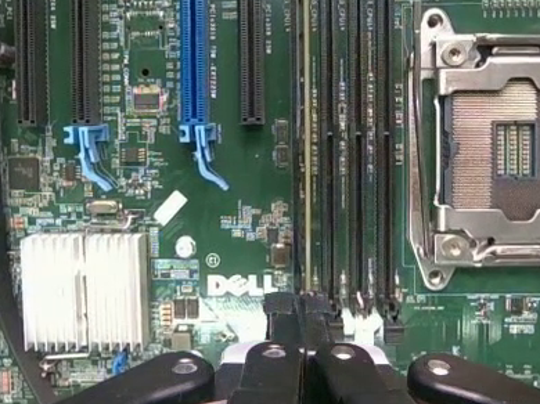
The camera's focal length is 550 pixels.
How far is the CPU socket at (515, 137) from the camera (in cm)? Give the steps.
Actual span ≈ 8.3 cm
Edge pixels: (514, 35), (517, 265)
Apparent span = √((517 - 514)² + (265 - 35)²) = 230 px
Depth = focal length × actual span / apparent span = 550 × 8.3 / 230 = 19.8 cm
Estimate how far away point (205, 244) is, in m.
0.204
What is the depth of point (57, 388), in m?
0.206
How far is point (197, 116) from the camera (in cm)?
19.4
